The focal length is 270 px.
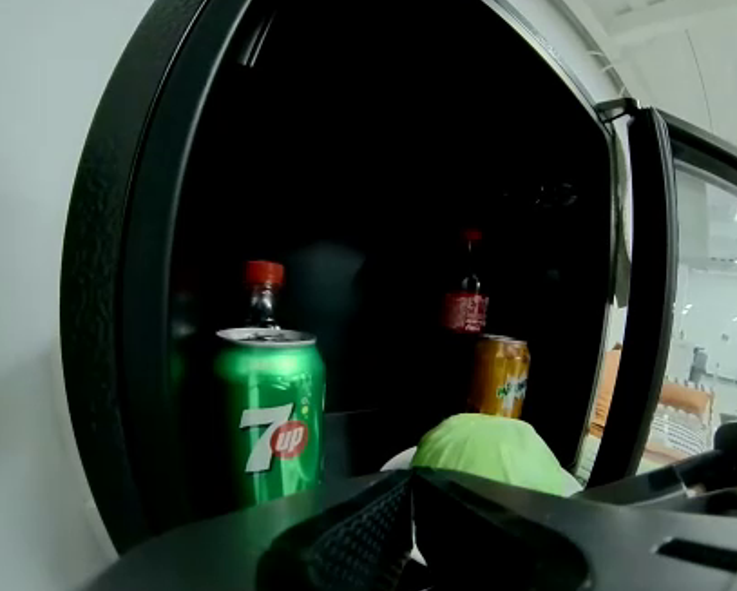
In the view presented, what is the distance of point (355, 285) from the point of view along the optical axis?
344 millimetres

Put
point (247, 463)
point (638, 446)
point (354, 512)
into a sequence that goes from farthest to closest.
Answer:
point (638, 446), point (247, 463), point (354, 512)

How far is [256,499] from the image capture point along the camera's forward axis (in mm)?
112

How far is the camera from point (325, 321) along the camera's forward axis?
32.7 centimetres

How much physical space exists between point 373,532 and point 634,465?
27.9 centimetres

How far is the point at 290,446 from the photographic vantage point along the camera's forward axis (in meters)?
0.120

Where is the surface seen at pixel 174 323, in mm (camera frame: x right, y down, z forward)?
(-62, 7, 79)

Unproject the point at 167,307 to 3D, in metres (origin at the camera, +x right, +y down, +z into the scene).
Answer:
(-0.059, 0.002, 0.073)

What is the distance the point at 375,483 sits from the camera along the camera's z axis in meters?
0.086

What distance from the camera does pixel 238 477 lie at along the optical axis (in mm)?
111

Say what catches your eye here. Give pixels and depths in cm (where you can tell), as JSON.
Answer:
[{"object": "orange can", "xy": [502, 376], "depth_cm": 23.7}, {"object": "open fridge", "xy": [133, 318]}, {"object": "green soda can", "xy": [270, 416], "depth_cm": 11.6}, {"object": "red-capped bottle", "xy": [261, 292], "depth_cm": 19.7}, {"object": "cabbage", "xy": [493, 452], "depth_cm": 12.3}, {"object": "dark bottle", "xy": [466, 300], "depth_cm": 29.7}]

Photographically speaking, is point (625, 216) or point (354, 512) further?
point (625, 216)

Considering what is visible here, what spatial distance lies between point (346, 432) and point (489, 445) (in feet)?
0.714

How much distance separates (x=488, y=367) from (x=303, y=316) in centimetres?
21.0

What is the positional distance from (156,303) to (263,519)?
68 mm

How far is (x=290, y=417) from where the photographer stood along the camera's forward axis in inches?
4.72

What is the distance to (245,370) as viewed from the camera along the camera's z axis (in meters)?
0.116

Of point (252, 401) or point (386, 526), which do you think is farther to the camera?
point (252, 401)
